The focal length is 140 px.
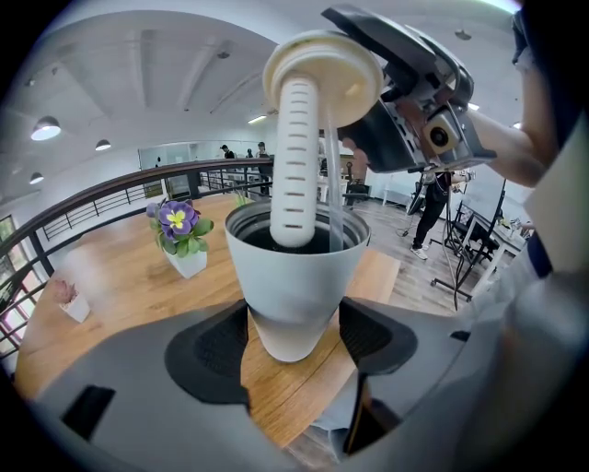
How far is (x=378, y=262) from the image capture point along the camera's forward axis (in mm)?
313

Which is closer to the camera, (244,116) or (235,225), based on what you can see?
(235,225)

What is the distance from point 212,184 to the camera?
3.806m

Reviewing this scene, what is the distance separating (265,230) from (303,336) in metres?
0.081

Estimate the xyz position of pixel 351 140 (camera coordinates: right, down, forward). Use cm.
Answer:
(5.8, -9.5, 12.0)

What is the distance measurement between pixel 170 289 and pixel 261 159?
118.9 centimetres

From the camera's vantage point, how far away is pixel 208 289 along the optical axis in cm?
21.4

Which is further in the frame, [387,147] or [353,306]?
[387,147]

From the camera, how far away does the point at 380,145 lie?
0.365ft

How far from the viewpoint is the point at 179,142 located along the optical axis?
136.87 inches

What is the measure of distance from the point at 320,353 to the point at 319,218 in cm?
16.5

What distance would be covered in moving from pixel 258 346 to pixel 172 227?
0.654ft

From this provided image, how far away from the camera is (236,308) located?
69 mm

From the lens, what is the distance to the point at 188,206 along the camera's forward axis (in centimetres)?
17.7

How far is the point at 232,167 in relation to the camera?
95.1 centimetres

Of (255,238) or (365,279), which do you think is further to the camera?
(365,279)

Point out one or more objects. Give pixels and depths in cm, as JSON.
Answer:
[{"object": "grey bottle", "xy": [292, 277], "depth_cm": 5.0}]

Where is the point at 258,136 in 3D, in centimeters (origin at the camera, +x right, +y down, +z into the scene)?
(-141.2, -384.1, 476.4)
